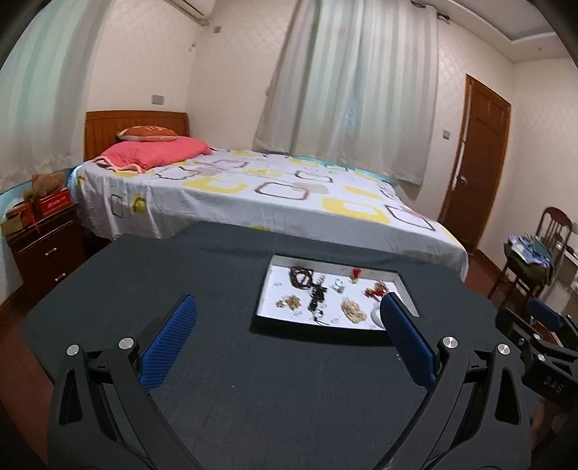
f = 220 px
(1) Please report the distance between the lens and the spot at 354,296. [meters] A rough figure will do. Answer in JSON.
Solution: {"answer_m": 0.46}
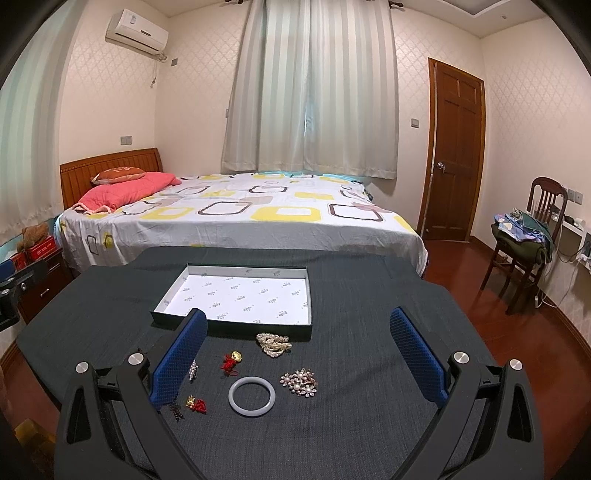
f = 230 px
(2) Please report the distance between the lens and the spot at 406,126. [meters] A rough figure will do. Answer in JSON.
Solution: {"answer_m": 1.77}
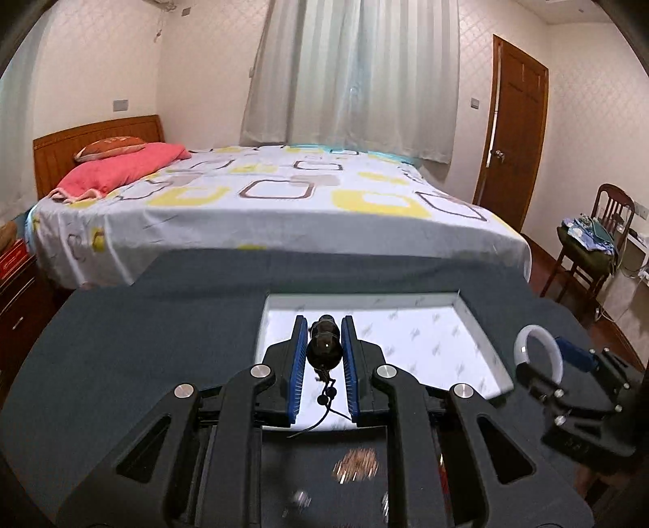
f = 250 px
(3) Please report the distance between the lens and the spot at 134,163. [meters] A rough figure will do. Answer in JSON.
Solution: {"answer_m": 0.91}
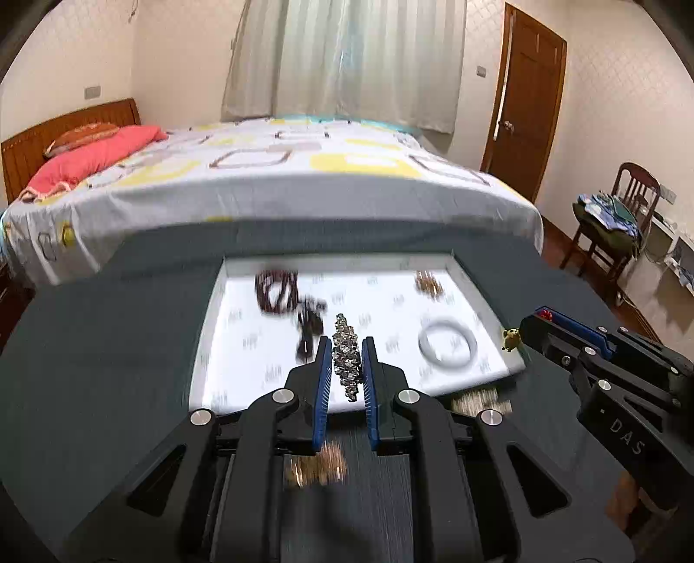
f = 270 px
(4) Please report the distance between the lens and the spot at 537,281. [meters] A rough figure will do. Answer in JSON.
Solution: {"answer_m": 0.41}
